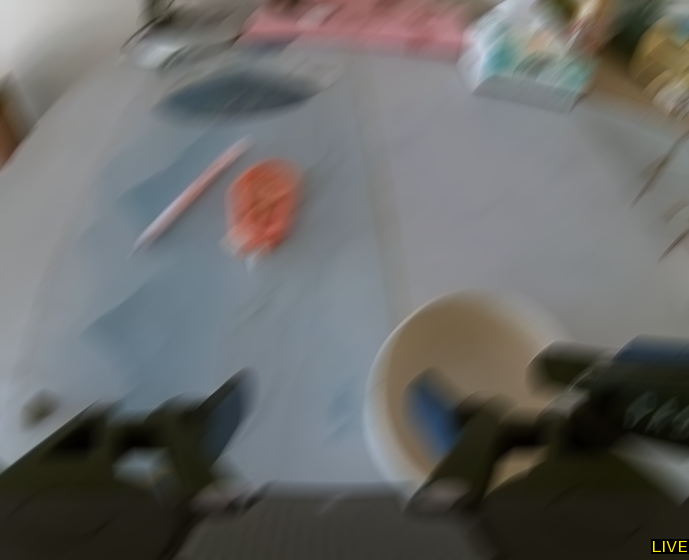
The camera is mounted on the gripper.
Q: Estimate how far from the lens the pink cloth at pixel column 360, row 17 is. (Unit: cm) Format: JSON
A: {"answer_cm": 52.6}
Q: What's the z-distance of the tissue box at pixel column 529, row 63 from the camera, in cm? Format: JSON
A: {"answer_cm": 39.2}
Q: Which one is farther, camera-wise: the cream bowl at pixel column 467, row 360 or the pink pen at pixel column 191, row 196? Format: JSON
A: {"answer": "pink pen"}
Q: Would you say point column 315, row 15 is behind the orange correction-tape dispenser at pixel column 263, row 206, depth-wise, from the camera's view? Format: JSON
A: {"answer": true}
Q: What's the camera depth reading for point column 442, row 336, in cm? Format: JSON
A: {"answer_cm": 19.7}
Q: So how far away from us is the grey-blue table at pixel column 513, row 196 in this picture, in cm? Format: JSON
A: {"answer_cm": 32.6}
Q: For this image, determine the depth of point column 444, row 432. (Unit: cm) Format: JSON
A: {"answer_cm": 10.2}
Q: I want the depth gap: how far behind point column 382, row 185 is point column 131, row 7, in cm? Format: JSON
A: {"answer_cm": 22.6}
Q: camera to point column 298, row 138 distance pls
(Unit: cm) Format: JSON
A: {"answer_cm": 35.1}
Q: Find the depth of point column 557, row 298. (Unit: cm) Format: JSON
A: {"answer_cm": 27.0}
